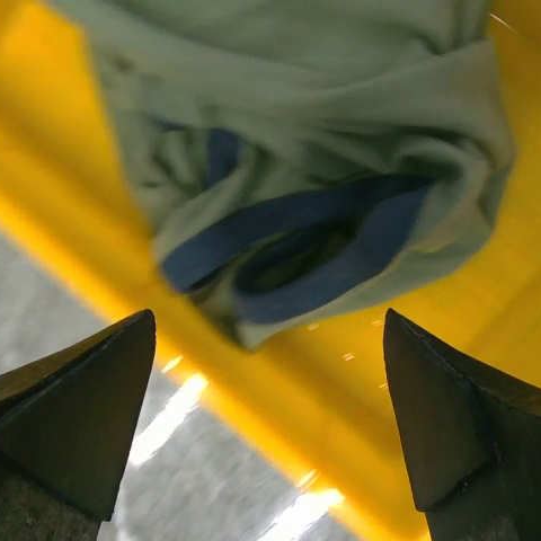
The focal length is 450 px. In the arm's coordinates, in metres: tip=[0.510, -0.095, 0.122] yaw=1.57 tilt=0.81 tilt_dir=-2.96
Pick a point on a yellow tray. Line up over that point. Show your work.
Yellow tray: at (9, 123)
Where the gripper would land: (289, 303)
Error right in the image ≈ -0.171 m
Error up in the image ≈ 0.092 m
Image right, in the arm's axes = (cos(yaw), sin(yaw)) = (cos(1.57), sin(1.57)) = (0.001, 1.000)
Image up, in the arm's axes = (-sin(yaw), cos(yaw)) = (-1.000, 0.001)
Move = error right × image right + error up × image up = -0.171 × (0.001, 1.000) + 0.092 × (-1.000, 0.001) = (-0.092, -0.171) m
New position = tip + move = (0.510, -0.095) + (-0.092, -0.171) = (0.418, -0.266) m
Distance to move = √((-0.092)² + (-0.171)²) = 0.194 m
Lined up to begin with (within 0.02 m)? 0.194 ≥ 0.02, so no
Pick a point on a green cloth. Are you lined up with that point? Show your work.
Green cloth: at (337, 90)
Where the gripper would land: (289, 303)
Error right in the image ≈ 0.021 m
Error up in the image ≈ 0.080 m
Image right, in the arm's axes = (cos(yaw), sin(yaw)) = (cos(1.57), sin(1.57)) = (0.001, 1.000)
Image up, in the arm's axes = (-sin(yaw), cos(yaw)) = (-1.000, 0.001)
Move = error right × image right + error up × image up = 0.021 × (0.001, 1.000) + 0.080 × (-1.000, 0.001) = (-0.080, 0.021) m
New position = tip + move = (0.510, -0.095) + (-0.080, 0.021) = (0.430, -0.074) m
Distance to move = √((-0.080)² + 0.021²) = 0.083 m
Lined up (within 0.02 m)? 0.083 ≥ 0.02, so no
